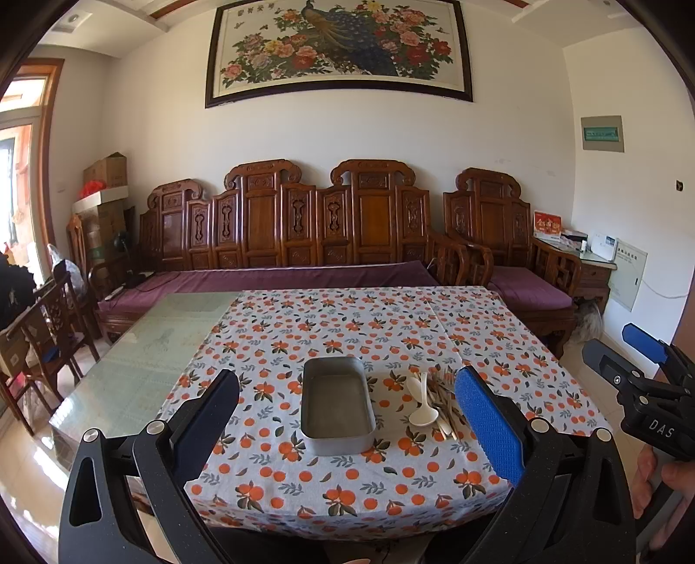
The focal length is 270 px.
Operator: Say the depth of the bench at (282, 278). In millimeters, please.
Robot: 1419 mm
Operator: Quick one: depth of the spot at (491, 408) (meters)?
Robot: 0.081 m
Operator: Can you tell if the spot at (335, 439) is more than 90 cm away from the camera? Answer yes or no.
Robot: No
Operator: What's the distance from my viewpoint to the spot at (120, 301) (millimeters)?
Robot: 1149 mm
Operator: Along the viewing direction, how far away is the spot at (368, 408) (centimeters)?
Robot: 46.5 cm
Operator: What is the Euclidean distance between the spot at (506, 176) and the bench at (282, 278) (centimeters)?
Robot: 162.6 cm
